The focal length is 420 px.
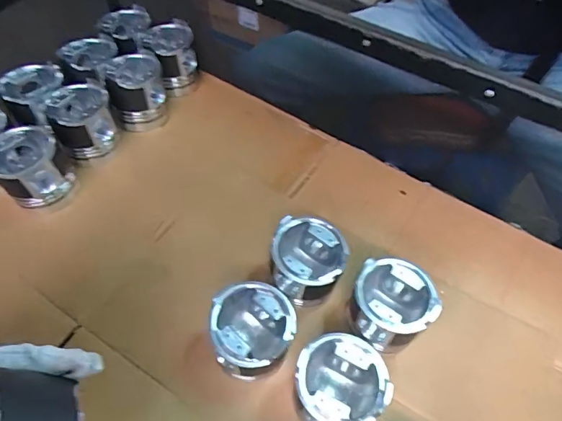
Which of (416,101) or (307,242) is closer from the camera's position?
(307,242)

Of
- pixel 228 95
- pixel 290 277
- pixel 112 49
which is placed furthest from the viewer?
pixel 228 95

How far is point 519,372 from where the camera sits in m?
0.570

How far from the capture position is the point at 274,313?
1.648 ft

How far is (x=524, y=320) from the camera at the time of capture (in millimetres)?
613

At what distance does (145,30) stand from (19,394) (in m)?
0.720

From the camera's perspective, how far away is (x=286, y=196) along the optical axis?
0.698 m

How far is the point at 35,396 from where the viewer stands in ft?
0.804

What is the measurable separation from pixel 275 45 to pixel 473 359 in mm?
623

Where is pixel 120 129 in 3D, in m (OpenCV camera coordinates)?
(-0.289, -0.146, 0.762)

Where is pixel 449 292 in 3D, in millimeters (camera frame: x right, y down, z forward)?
(252, 122, 632)

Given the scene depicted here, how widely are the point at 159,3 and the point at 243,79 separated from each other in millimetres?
221

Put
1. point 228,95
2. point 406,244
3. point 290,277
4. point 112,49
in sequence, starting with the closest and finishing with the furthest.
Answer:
1. point 290,277
2. point 406,244
3. point 112,49
4. point 228,95

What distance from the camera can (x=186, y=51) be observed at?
0.794 metres

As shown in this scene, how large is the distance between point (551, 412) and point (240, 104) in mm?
699

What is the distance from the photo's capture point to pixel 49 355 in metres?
0.266

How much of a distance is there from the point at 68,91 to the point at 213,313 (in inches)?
17.46

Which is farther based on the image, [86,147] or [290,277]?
[86,147]

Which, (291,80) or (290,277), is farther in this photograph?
(291,80)

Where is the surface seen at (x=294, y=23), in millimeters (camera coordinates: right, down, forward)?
(22, -309, 700)

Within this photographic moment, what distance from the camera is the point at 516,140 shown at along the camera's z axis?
738mm

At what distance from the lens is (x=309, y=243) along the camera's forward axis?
0.583 m

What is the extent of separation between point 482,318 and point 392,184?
255 millimetres
